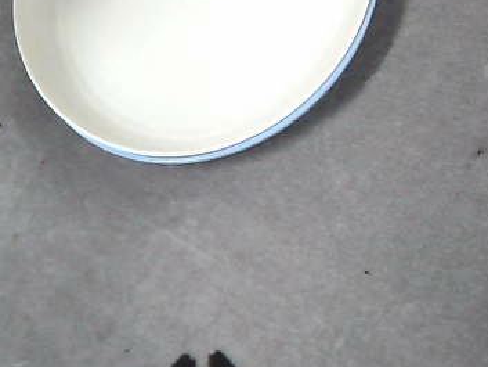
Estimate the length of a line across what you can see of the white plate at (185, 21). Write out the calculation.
Real size ≈ 19.7 cm
Edge pixels: (15, 28), (364, 28)
Apparent size = 364 - 15 = 349 px
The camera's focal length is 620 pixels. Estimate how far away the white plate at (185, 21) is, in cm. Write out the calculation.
Depth = focal length * real size / apparent size = 620 * 19.7 / 349 = 35.0 cm
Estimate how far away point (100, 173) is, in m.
0.364
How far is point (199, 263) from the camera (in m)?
0.330
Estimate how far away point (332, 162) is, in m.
0.321
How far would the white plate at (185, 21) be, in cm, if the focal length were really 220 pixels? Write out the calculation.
Depth = focal length * real size / apparent size = 220 * 19.7 / 349 = 12.4 cm
